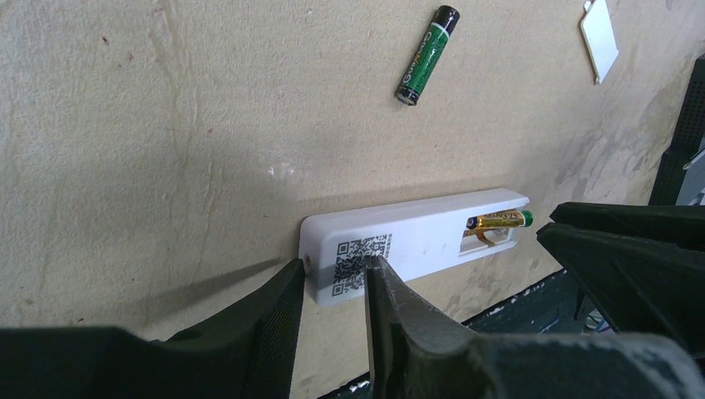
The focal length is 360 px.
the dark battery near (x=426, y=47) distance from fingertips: 9.7 cm
